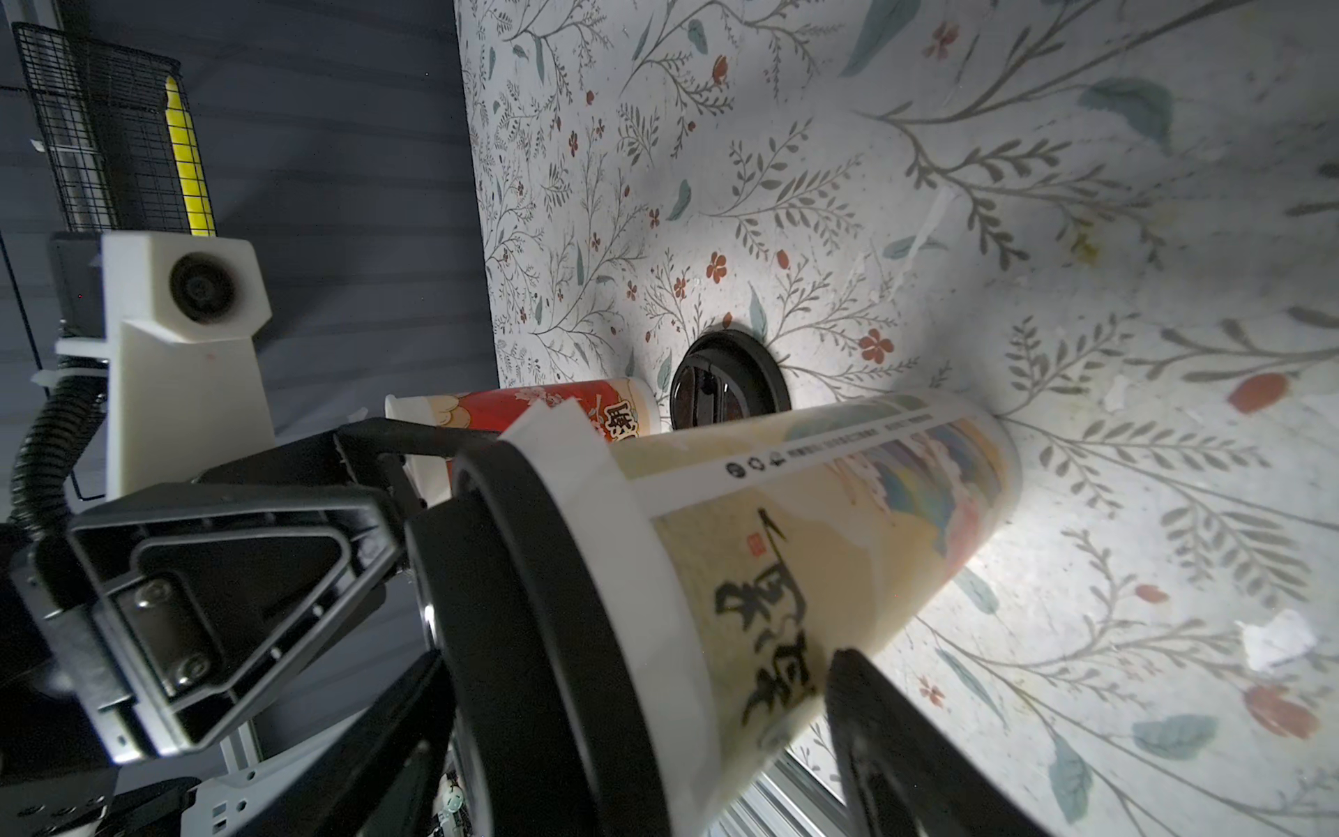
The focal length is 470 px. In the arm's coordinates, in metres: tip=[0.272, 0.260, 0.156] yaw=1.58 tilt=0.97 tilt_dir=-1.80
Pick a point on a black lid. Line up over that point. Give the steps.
Black lid: pixel (727, 385)
Spot straight below the gripper: (976, 492)
Offset right in the image ≈ -0.117 m
Offset up in the image ≈ 0.020 m
Image right, in the arm's axes = (cos(yaw), sin(yaw)) = (cos(1.58), sin(1.58)) = (-0.009, 1.000)
Image up, in the arm's axes = (-sin(yaw), cos(yaw)) = (-1.000, -0.009)
Move = offset right · image right + offset up · image up = -0.117 · (-0.009, 1.000) + 0.020 · (-1.000, -0.009) = (-0.019, -0.117) m
New position = tip + move = (0.272, 0.260) + (-0.019, -0.117) = (0.253, 0.143) m
Distance to move = √((-0.019)² + (-0.117)²) = 0.119 m
Lined up before the move (within 0.02 m)? 0.119 ≥ 0.02, so no
